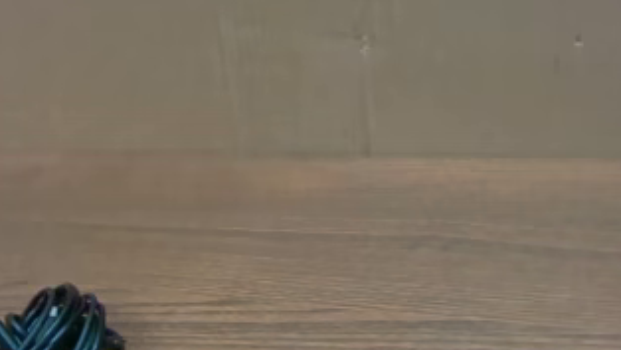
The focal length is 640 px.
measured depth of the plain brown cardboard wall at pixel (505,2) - 55.6 cm
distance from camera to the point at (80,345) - 36.4 cm
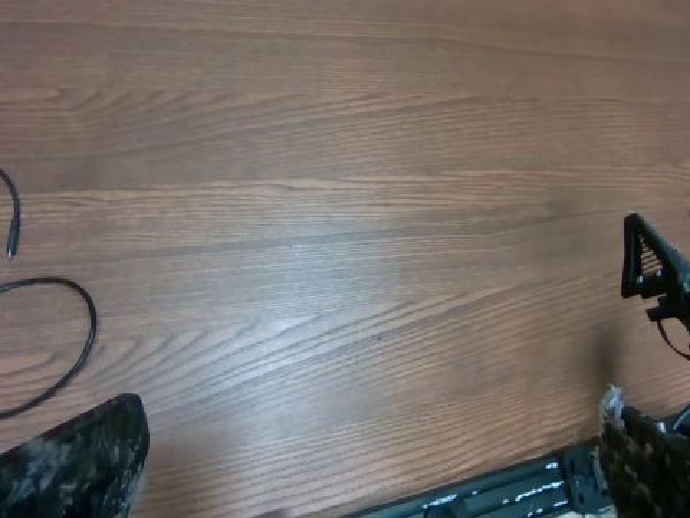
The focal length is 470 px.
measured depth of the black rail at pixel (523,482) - 49.7 cm
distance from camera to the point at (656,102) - 76.6 cm
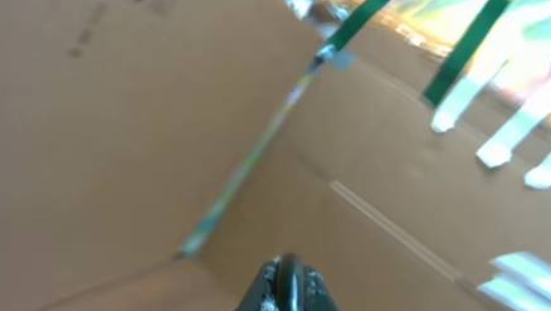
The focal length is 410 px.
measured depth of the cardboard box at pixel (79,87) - 55.0 cm
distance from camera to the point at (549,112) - 88.7 cm
